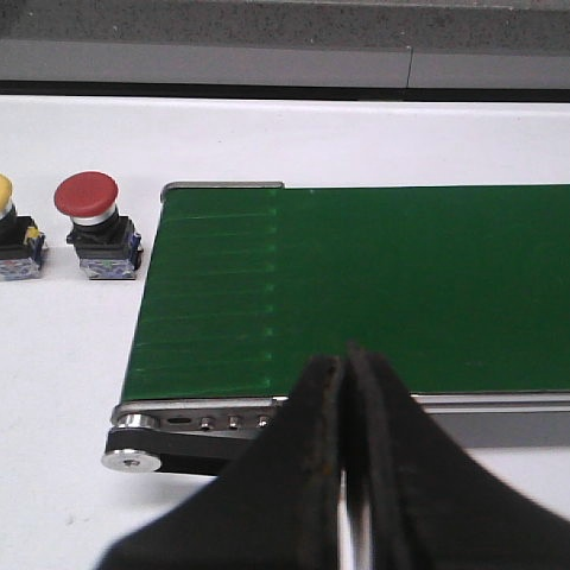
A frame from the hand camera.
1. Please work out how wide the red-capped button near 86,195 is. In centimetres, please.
approx. 3.7 cm
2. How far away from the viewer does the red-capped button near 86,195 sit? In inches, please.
approx. 14.4 in
